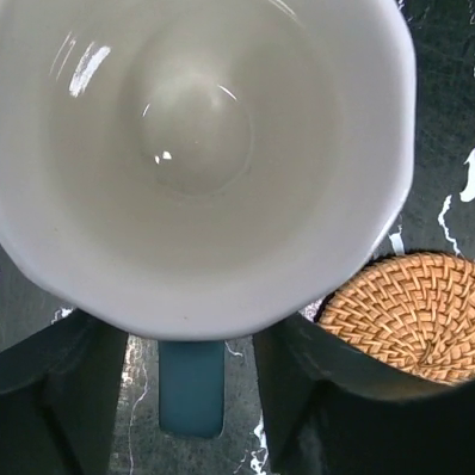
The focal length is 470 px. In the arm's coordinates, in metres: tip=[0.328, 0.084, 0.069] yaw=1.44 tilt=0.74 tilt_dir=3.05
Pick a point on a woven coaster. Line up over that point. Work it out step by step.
Woven coaster: pixel (432, 315)
Spot straight below the gripper: (187, 293)
Gap right in the picture: about 0.105 m
Gap up in the picture: about -0.022 m
Picture right, in the arm's axes = (cos(yaw), sin(yaw)) = (cos(1.44), sin(1.44)) = (0.130, 0.991)
Picture up, in the arm's axes = (-sin(yaw), cos(yaw)) = (-0.991, 0.130)
Move = gap right * picture right + gap up * picture up = 0.105 * (0.130, 0.991) + (-0.022) * (-0.991, 0.130) = (0.035, 0.101) m
New position = tip + move = (0.328, 0.084) + (0.035, 0.101) = (0.363, 0.185) m
Length of the move = sqrt(0.035^2 + 0.101^2) = 0.107 m
Lined up already (within 0.02 m)? 0.107 >= 0.02, so no
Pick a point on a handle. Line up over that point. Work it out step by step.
Handle: pixel (190, 399)
Spot straight below the gripper: (187, 293)
Gap right in the picture: about 0.002 m
Gap up in the picture: about -0.011 m
Picture right, in the arm's axes = (cos(yaw), sin(yaw)) = (cos(1.44), sin(1.44)) = (0.130, 0.991)
Picture up, in the arm's axes = (-sin(yaw), cos(yaw)) = (-0.991, 0.130)
Move = gap right * picture right + gap up * picture up = 0.002 * (0.130, 0.991) + (-0.011) * (-0.991, 0.130) = (0.011, 0.001) m
New position = tip + move = (0.328, 0.084) + (0.011, 0.001) = (0.339, 0.085) m
Length of the move = sqrt(0.011^2 + 0.001^2) = 0.011 m
Lined up already (within 0.02 m)? 0.011 < 0.02, so yes
